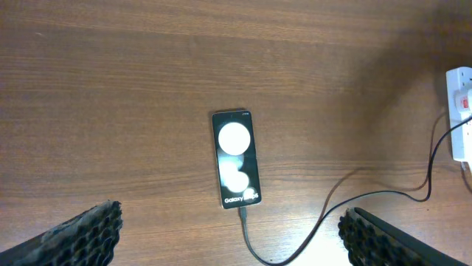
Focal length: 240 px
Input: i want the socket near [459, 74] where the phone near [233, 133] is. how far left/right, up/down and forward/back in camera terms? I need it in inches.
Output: 19.6 inches left; 5.1 inches down; 4.1 inches back
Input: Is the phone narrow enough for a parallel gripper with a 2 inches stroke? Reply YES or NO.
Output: NO
